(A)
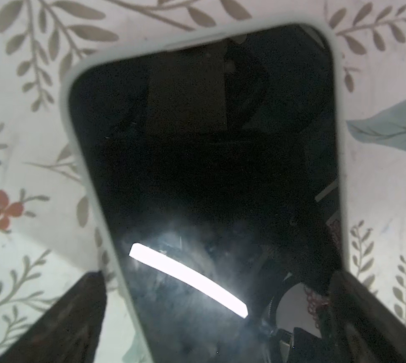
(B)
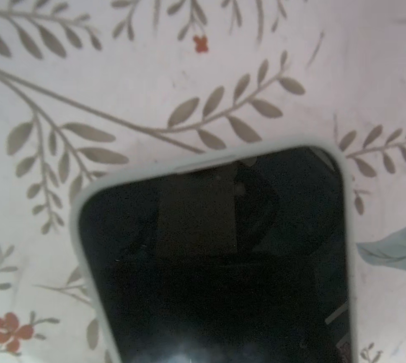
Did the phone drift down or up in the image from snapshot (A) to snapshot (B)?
Down.

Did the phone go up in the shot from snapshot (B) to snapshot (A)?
Yes.

